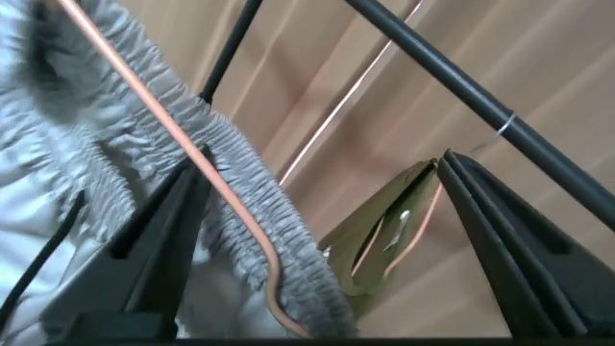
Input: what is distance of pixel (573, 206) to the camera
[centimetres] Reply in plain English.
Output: The camera sees pixel (573, 206) at a depth of 46.7 centimetres.
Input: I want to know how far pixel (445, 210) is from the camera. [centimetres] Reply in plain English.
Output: Looking through the camera, pixel (445, 210) is about 58.7 centimetres away.
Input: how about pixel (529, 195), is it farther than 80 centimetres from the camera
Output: no
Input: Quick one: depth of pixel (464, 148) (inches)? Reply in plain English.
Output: From where the picture was taken, pixel (464, 148) is about 20.5 inches away.
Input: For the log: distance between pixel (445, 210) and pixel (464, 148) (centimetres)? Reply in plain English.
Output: The estimated distance from pixel (464, 148) to pixel (445, 210) is 13.1 centimetres.
